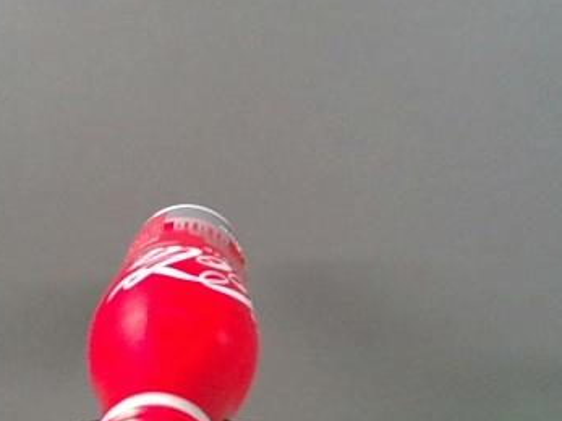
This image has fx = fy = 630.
What's the distance from my viewpoint to point (80, 33)? about 15.1 inches
Depth estimate for point (57, 289), please. about 16.0 inches
From the camera's point of view, is point (415, 222) more than 30 inches away? no
Tell me how far into the scene point (334, 331) sits, measured from the camera. about 17.3 inches
At what distance from the camera does point (224, 169) appear? about 16.0 inches
